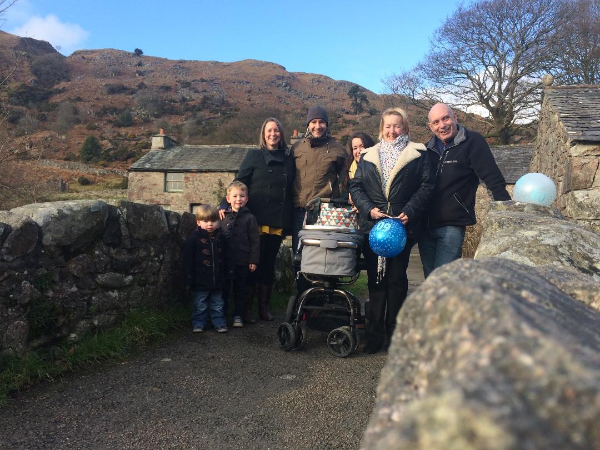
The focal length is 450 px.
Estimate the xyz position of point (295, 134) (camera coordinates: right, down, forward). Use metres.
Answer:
(-0.23, -5.00, 25.19)

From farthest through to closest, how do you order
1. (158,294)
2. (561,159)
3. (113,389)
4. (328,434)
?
1. (561,159)
2. (158,294)
3. (113,389)
4. (328,434)

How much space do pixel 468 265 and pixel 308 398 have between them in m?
2.37

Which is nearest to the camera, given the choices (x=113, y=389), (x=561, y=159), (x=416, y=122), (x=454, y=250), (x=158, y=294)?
(x=113, y=389)

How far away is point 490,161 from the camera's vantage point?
380 centimetres

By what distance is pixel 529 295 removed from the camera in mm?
935

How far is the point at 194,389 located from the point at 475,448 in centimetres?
300

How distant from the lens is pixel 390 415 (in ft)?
2.62

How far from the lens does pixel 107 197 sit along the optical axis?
34.0 metres

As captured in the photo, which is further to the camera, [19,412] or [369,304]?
[369,304]

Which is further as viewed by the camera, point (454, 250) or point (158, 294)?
point (158, 294)

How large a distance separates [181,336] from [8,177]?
6.09m

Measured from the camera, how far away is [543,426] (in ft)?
2.03

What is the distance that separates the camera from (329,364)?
3908 mm

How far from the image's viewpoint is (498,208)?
3520 millimetres

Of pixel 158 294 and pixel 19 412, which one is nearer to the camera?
pixel 19 412

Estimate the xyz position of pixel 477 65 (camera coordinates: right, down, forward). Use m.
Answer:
(10.57, -9.51, 27.08)

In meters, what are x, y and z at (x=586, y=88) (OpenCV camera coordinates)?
(7.45, -3.56, 11.84)

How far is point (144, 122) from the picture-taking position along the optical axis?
74.8 metres

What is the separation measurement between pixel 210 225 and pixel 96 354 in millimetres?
1765

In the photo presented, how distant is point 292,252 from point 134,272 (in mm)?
3128

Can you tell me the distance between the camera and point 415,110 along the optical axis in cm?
3177

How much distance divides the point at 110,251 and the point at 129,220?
36 centimetres
